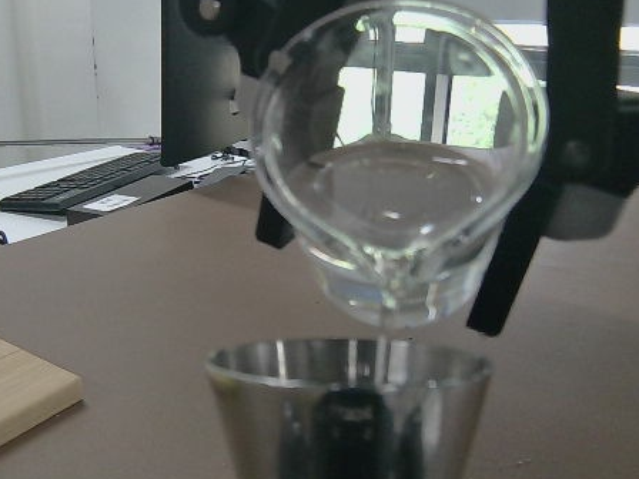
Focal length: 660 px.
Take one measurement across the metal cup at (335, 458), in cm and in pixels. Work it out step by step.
Real span ~ 4.3 cm
Edge pixels: (233, 458), (464, 458)
Span in pixels = 464 - 233 = 231 px
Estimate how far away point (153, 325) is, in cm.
54.3
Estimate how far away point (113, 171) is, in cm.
133.6
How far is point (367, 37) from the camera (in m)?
0.131
